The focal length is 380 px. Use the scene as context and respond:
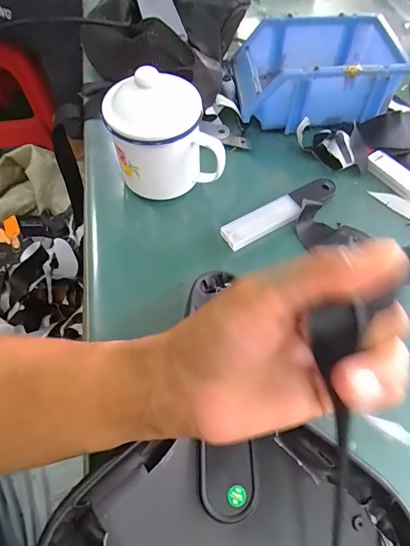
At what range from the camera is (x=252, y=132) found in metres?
0.44

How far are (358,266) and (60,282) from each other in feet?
2.17

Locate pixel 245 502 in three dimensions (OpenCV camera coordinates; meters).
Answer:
(0.023, 0.125, 0.210)

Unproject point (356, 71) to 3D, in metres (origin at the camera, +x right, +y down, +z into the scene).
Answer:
(0.157, -0.209, 0.375)

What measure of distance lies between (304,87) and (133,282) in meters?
0.27

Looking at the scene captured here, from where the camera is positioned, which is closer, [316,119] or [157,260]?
[157,260]

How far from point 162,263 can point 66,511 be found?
9.18 inches

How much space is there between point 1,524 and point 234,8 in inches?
23.73

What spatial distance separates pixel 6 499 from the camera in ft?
1.25

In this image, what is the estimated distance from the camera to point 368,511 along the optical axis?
196 mm

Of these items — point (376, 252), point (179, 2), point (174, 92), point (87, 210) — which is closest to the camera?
point (376, 252)

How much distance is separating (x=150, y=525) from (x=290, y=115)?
0.40 m

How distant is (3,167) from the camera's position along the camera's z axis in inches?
33.01

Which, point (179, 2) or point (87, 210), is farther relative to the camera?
point (179, 2)

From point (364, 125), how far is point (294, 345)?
37.0 centimetres

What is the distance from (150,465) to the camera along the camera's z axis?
206mm

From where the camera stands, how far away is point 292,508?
209mm

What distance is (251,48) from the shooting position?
1.479ft

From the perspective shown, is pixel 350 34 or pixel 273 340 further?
pixel 350 34

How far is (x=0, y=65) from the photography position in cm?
127.6

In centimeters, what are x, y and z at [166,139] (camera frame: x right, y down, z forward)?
(-3.1, -11.1, 31.1)

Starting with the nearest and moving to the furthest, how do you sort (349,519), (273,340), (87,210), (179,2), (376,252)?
(376,252), (273,340), (349,519), (87,210), (179,2)

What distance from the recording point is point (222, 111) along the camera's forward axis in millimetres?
442
